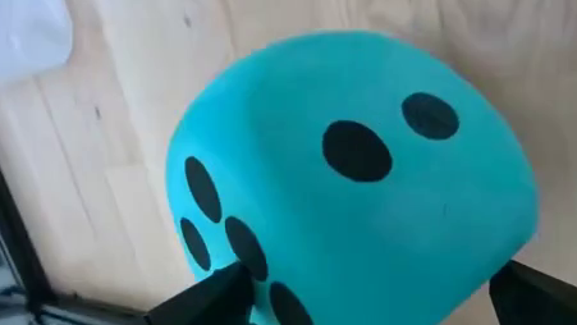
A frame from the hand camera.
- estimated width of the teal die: 6.8 centimetres.
